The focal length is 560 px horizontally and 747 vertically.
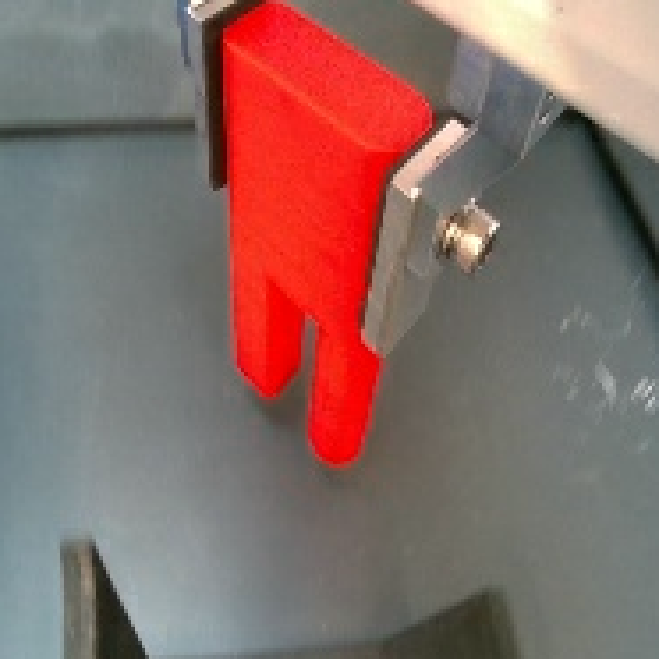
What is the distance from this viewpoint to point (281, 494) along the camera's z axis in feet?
0.655

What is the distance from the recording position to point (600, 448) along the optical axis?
0.221 metres

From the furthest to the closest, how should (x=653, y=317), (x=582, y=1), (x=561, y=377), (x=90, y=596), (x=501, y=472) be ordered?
1. (x=653, y=317)
2. (x=561, y=377)
3. (x=501, y=472)
4. (x=90, y=596)
5. (x=582, y=1)

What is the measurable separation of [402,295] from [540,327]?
0.146m

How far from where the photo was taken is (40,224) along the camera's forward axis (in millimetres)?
256

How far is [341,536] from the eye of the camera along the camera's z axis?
0.194 meters

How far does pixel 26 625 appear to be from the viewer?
6.64 inches

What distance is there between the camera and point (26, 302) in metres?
0.232

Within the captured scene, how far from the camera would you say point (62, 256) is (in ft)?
0.811

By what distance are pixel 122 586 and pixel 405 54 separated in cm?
23.8

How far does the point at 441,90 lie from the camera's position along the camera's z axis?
304mm

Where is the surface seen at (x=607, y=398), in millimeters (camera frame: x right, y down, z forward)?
(110, 21, 233)

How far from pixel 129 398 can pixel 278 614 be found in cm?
8.7

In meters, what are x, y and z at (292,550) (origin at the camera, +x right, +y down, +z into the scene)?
(-0.013, 0.057, 0.190)

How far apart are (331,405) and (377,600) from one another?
0.188 feet

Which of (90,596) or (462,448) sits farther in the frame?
(462,448)

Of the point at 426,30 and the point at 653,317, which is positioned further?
the point at 426,30

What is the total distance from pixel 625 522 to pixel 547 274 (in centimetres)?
9.1

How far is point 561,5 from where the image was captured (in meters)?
0.070

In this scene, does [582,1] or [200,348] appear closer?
[582,1]

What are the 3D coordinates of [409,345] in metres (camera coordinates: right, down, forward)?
(0.033, 0.005, 0.238)

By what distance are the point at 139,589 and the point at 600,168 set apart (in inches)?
10.71

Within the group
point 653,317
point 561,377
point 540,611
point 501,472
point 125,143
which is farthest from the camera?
point 125,143
